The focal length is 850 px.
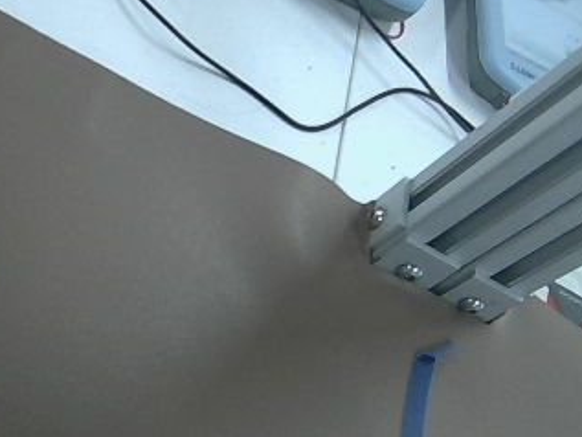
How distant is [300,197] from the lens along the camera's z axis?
355mm

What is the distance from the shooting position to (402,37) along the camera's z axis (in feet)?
2.141

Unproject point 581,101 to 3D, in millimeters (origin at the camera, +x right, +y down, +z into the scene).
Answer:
(90, -36, 283)

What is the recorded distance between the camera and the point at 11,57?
0.311 meters

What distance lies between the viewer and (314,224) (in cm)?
35.3

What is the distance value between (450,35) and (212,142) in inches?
15.45

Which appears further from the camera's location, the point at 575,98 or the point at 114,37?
the point at 114,37

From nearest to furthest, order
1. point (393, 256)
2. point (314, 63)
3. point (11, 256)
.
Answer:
point (11, 256) → point (393, 256) → point (314, 63)

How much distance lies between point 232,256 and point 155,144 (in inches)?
2.09

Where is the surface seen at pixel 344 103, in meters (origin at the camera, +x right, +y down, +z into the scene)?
(0.034, -0.076, 0.578)

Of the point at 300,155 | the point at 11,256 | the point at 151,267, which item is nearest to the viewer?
the point at 11,256

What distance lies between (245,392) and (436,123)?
1.208 ft

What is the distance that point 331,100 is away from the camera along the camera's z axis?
0.573 metres

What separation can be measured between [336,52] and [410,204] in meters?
0.271

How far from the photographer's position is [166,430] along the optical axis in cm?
27.2

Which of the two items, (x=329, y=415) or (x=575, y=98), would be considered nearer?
(x=575, y=98)

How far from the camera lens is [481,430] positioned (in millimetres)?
349

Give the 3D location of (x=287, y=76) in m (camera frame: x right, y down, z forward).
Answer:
(-0.003, -0.092, 0.560)

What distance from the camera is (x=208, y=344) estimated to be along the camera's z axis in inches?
11.72

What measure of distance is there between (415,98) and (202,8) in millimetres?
169

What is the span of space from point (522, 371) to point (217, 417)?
0.505ft

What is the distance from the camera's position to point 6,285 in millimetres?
266

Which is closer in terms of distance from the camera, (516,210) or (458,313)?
(516,210)
